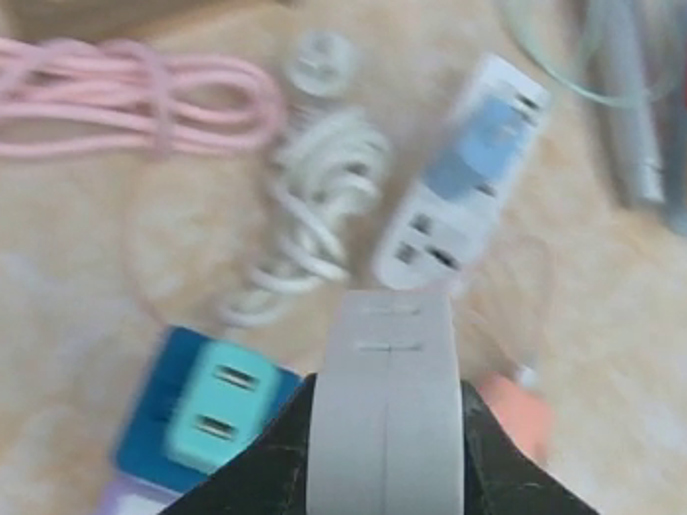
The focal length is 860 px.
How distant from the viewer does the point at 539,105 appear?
49.4 centimetres

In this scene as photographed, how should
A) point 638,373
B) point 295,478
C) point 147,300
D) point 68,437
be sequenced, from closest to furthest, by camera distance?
1. point 295,478
2. point 68,437
3. point 147,300
4. point 638,373

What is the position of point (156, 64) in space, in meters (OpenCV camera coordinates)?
(-0.087, -0.090, 0.409)

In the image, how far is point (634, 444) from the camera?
0.49 metres

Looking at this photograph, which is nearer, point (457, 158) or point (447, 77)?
point (457, 158)

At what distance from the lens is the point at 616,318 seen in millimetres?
510

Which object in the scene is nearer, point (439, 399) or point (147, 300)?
point (439, 399)

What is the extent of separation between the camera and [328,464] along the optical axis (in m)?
0.10

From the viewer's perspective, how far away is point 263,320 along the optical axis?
40.8cm

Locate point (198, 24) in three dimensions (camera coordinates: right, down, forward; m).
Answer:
(-0.077, -0.124, 0.465)

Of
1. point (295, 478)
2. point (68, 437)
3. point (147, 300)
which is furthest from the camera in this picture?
point (147, 300)

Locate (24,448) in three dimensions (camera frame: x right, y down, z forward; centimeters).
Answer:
(-14.3, 8.6, 38.7)

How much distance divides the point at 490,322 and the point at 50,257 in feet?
0.77

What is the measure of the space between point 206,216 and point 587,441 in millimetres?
249

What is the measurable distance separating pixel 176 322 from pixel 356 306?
313 mm

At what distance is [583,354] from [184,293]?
23.4cm

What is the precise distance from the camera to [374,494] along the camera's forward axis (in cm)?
9.3

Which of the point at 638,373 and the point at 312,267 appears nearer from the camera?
the point at 312,267

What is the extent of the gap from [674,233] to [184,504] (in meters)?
0.51

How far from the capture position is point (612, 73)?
523 mm

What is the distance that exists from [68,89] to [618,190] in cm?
33.0

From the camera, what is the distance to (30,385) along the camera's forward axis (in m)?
0.39

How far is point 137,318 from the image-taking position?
1.370 feet
